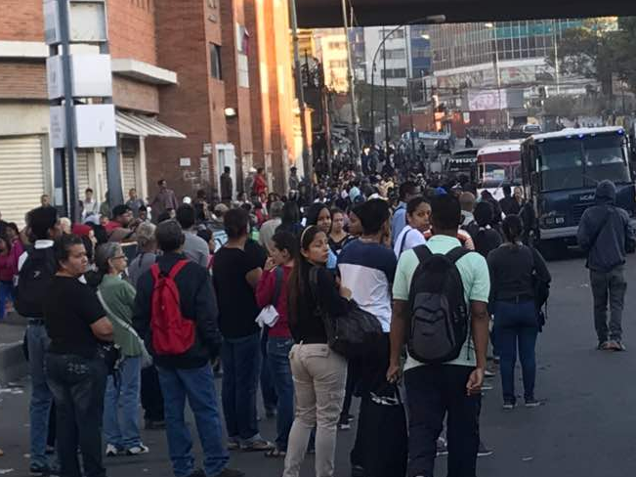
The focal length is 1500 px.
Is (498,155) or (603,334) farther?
(498,155)

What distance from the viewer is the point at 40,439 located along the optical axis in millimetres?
10878

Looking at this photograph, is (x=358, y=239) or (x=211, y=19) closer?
(x=358, y=239)

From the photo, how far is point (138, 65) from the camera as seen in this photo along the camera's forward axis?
124 feet

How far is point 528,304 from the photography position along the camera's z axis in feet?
43.2

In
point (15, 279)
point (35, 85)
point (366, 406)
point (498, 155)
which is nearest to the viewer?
point (366, 406)

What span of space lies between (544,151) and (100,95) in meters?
17.7

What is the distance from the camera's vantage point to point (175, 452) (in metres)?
10.2

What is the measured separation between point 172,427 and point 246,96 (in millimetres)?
41646

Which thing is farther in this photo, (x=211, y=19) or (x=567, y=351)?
(x=211, y=19)

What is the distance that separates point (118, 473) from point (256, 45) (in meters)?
46.4

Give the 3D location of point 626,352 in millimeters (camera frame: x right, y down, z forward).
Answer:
(3331, 1229, 16288)

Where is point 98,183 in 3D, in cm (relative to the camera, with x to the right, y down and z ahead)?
(-546, -137, 3706)

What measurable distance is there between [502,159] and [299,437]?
1770 inches

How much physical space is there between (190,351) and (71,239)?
1.12 m

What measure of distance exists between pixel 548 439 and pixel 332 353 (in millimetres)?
2735

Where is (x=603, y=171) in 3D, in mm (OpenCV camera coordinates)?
(6477, -1520, 34258)

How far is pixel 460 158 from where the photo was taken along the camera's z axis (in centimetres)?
7031

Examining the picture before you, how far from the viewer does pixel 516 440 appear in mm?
11414

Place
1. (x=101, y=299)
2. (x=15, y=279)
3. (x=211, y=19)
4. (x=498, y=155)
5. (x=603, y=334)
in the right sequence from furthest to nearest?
(x=498, y=155) → (x=211, y=19) → (x=15, y=279) → (x=603, y=334) → (x=101, y=299)

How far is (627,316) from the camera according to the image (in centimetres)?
2008

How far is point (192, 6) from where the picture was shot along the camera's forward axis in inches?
1708

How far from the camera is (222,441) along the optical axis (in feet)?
33.7
